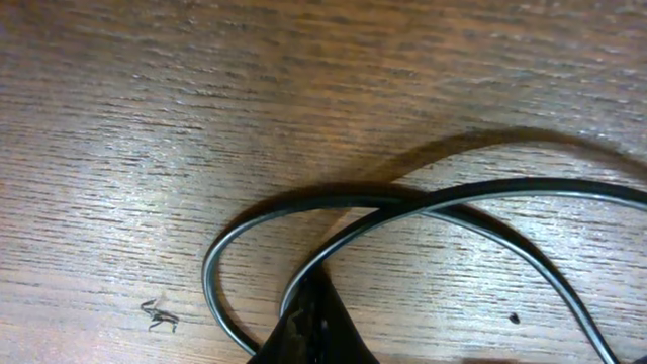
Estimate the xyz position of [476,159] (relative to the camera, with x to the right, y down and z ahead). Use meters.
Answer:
(0.032, -0.005, 0.069)

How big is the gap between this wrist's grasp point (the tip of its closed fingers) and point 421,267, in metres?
0.030

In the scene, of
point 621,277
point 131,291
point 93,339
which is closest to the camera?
point 621,277

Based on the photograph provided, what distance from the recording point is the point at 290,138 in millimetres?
71

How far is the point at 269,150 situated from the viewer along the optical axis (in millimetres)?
73

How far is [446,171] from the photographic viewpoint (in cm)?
7.1

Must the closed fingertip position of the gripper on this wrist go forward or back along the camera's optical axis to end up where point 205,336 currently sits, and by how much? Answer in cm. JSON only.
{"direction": "forward", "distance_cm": 2.4}

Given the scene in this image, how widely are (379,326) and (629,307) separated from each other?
0.224 feet

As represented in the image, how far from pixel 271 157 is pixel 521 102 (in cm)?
5.1

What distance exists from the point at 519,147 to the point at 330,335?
0.054 metres

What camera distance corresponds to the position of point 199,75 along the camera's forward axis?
6.5 centimetres

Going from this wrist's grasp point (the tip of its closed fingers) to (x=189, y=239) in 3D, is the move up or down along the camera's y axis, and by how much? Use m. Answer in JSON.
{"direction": "up", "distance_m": 0.018}

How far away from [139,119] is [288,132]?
0.034 m

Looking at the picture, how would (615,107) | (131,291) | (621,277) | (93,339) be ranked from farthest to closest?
(93,339) > (131,291) > (621,277) > (615,107)

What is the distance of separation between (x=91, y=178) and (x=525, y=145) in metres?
0.102

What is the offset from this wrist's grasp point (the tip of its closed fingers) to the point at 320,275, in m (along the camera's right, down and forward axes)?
(0.000, -0.007, -0.002)

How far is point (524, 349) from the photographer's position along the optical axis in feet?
0.340

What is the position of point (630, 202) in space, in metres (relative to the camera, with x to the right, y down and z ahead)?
(0.065, 0.004, 0.069)

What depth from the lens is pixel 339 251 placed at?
88 mm

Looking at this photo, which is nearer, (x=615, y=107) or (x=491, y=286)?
(x=615, y=107)

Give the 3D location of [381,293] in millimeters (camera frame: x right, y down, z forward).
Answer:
(17, 33, 96)

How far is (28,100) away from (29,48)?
0.013 meters

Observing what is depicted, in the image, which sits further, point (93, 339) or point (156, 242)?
point (93, 339)

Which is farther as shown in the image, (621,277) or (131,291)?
(131,291)

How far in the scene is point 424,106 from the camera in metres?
0.064

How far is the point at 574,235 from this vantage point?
3.02 inches

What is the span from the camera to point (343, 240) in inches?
3.30
